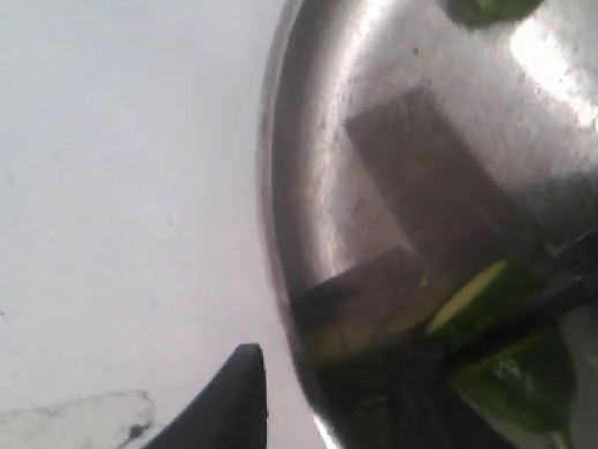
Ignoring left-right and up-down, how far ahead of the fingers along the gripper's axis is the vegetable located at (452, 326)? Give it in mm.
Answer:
18 millimetres
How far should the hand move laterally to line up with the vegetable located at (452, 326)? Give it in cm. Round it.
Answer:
3 centimetres right
